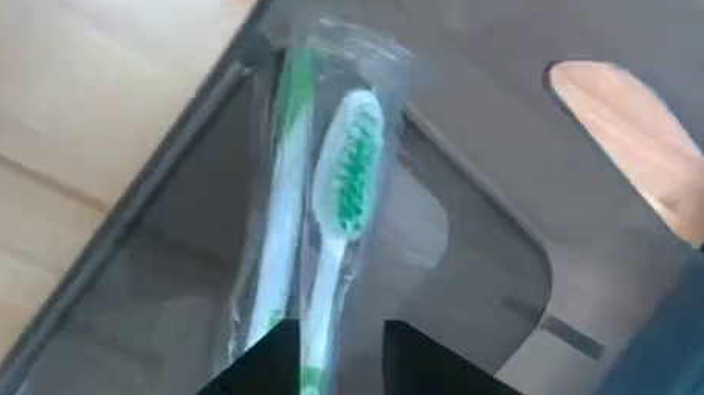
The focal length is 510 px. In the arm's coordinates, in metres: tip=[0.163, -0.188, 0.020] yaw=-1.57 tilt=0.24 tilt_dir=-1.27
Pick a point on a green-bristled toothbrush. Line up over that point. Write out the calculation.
Green-bristled toothbrush: pixel (348, 168)
Spot straight below the gripper: (318, 306)
Offset right in the picture: about 0.007 m
Offset up in the picture: about 0.035 m
Picture right, in the arm's axes = (cos(yaw), sin(yaw)) = (cos(-1.57), sin(-1.57)) = (0.001, -1.000)
Picture up, in the arm's axes = (-sin(yaw), cos(yaw)) = (1.000, 0.001)
Move = offset right * picture right + offset up * picture up = 0.007 * (0.001, -1.000) + 0.035 * (1.000, 0.001) = (0.035, -0.007) m
New position = tip + move = (0.163, -0.188) + (0.035, -0.007) = (0.198, -0.195) m
Length of the move = sqrt(0.035^2 + (-0.007)^2) = 0.036 m
Lined up before the move (within 0.02 m)? 0.036 >= 0.02, so no
